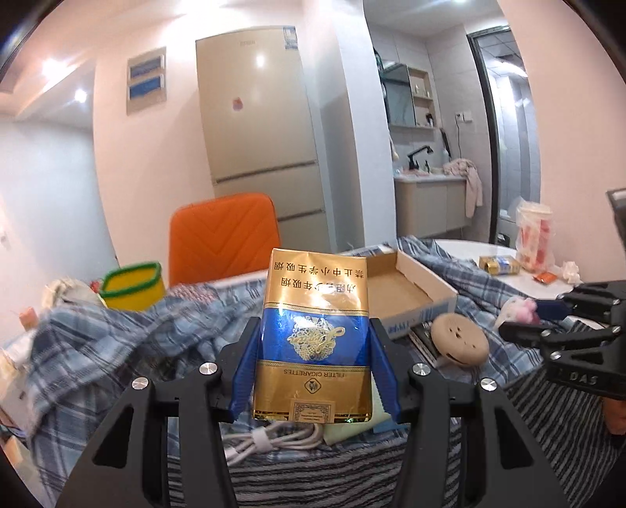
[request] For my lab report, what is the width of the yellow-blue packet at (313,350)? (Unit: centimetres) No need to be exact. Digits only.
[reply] 5
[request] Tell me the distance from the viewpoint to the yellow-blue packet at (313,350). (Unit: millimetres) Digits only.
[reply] 101
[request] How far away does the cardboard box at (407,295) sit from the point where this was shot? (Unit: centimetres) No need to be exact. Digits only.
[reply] 37
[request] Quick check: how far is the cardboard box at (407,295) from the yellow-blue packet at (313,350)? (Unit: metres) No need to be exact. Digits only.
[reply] 0.31
